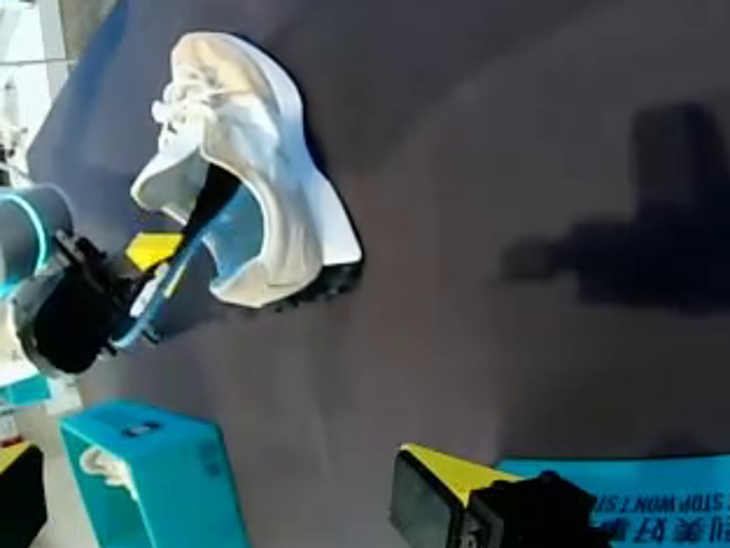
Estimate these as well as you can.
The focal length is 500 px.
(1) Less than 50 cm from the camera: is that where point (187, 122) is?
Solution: Yes.
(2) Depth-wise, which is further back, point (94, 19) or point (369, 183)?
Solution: point (94, 19)
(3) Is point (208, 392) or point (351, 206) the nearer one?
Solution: point (351, 206)
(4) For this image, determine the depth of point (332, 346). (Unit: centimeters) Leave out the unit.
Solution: 46.3
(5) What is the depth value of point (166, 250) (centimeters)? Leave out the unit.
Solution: 34.4
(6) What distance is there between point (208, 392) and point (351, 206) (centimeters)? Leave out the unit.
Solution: 35.7
